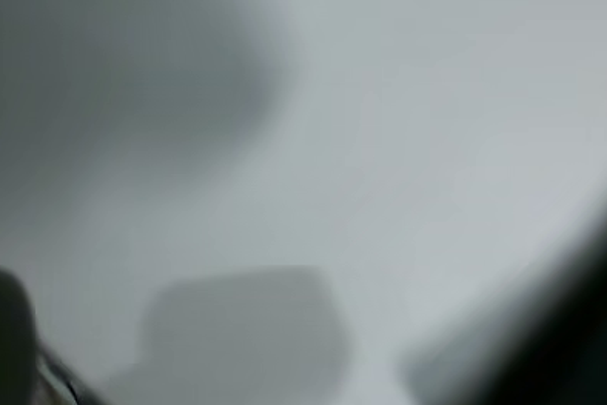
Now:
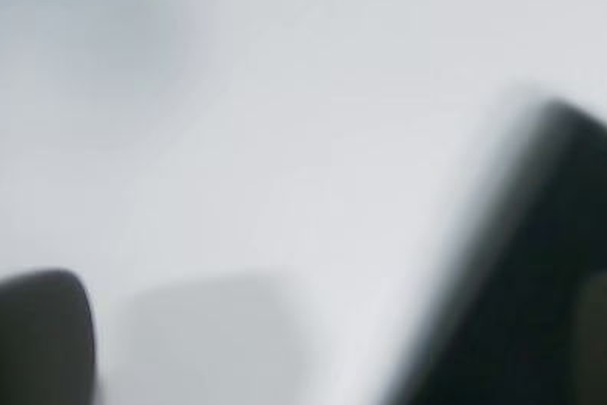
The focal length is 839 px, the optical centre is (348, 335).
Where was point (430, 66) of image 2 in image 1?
out of view
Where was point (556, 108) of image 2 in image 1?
out of view
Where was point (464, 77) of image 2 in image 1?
out of view
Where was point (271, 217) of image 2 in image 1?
out of view
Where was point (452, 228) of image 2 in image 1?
out of view
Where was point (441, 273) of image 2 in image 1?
out of view
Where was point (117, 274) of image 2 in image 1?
out of view
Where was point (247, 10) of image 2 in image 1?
out of view
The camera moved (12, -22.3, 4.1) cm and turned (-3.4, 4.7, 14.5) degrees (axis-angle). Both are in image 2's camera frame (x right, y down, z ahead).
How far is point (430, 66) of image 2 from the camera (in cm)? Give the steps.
Match in image 1: out of view, so can't triangulate
Estimated depth ≈ 18.2 cm
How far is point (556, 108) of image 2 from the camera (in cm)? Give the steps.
Match in image 1: out of view, so can't triangulate
Estimated depth ≈ 18.9 cm
